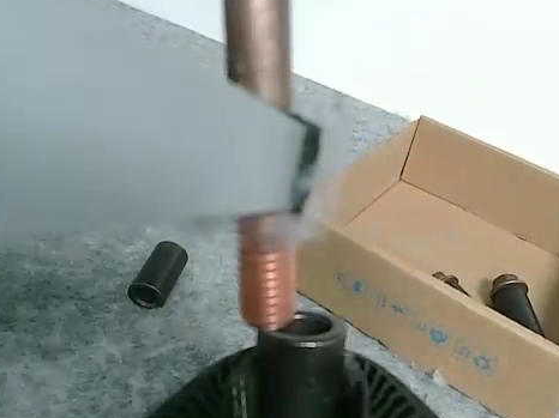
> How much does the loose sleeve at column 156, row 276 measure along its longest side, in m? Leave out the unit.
0.037
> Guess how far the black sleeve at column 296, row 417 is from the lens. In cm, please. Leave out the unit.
11.0
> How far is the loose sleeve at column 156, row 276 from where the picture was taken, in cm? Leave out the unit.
25.6
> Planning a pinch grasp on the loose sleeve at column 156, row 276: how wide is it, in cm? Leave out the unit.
1.7
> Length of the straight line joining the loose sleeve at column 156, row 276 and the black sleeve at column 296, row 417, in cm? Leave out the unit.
16.6
